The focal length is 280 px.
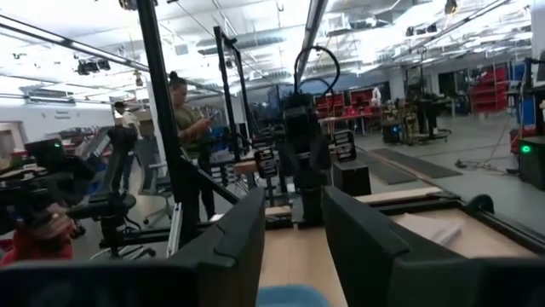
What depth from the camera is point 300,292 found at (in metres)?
0.452

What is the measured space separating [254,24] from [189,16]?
3.839 ft

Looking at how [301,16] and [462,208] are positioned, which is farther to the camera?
[301,16]

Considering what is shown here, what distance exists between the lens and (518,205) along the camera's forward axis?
8.537ft

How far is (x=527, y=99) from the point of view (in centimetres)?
331.6

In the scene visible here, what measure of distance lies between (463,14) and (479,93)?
4.927 ft

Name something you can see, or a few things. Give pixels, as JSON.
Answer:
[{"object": "person", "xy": [188, 119]}]

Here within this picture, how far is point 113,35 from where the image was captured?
458.5 cm

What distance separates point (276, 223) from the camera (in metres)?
0.779

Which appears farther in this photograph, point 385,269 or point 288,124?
point 288,124

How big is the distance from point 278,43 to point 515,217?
440.1cm

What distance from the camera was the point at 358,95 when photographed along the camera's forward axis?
17.868ft

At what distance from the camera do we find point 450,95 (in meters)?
5.282

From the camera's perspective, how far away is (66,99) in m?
5.092

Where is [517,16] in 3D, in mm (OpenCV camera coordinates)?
(4386, -2423, 4891)

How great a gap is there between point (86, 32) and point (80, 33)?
0.086m

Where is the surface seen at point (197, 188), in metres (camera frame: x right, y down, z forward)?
(-0.218, 0.106, 0.814)

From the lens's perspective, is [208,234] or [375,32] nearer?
[208,234]
